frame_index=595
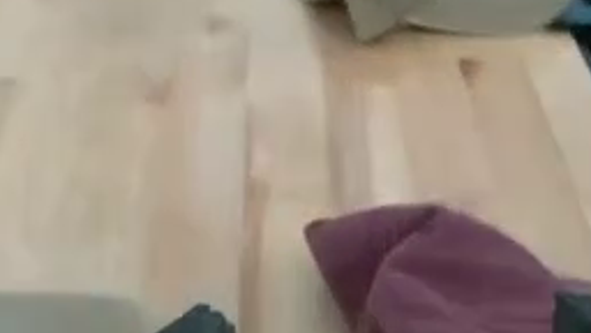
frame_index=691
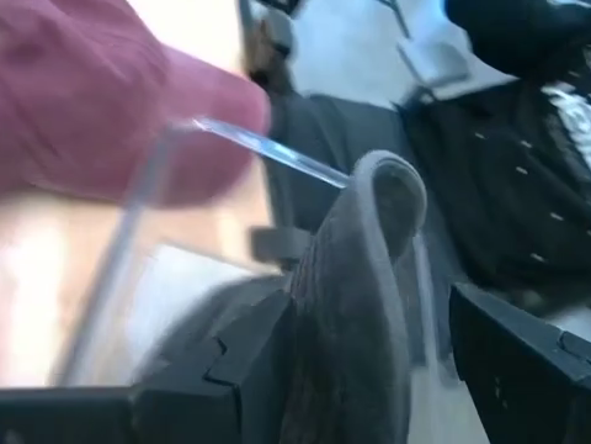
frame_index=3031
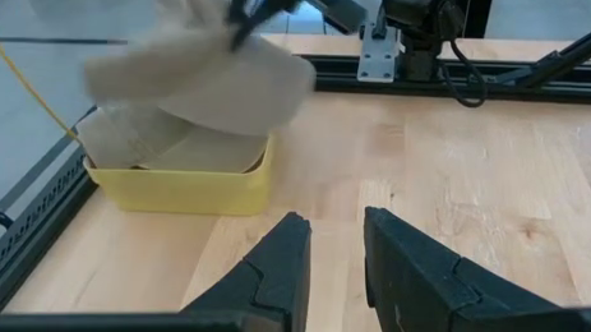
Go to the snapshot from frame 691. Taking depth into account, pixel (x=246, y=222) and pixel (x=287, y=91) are 5.6 inches apart.
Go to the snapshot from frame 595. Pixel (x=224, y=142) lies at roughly 17.2 inches from the camera.
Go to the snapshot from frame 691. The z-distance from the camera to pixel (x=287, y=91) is 14.9 inches.
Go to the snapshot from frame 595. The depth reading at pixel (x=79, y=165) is 16.4 inches.
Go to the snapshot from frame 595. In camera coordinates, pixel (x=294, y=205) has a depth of 15.9 inches.
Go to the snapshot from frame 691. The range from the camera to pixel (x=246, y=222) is 12.4 inches.
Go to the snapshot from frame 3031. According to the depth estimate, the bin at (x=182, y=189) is 16.3 inches from the camera.
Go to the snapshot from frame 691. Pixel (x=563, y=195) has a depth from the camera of 23.4 inches.
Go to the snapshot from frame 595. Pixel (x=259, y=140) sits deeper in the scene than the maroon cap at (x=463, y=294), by 6.3 inches.
